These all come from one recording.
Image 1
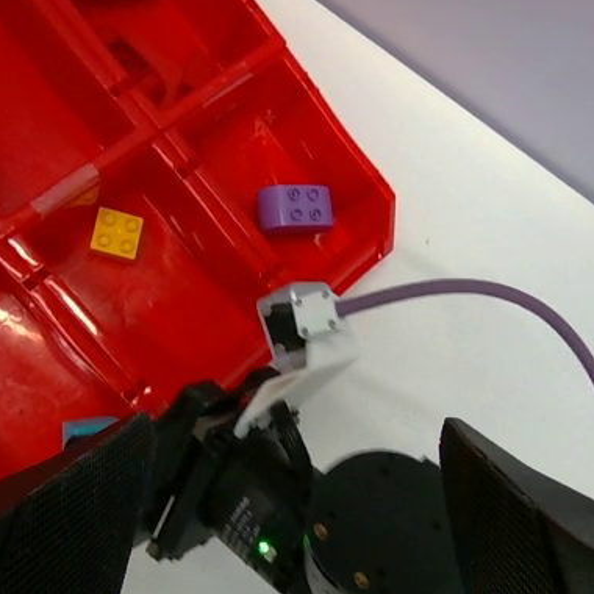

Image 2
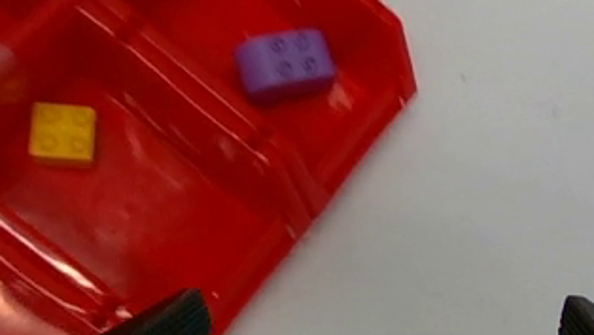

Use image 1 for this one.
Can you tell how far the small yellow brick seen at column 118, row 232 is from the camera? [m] 0.437
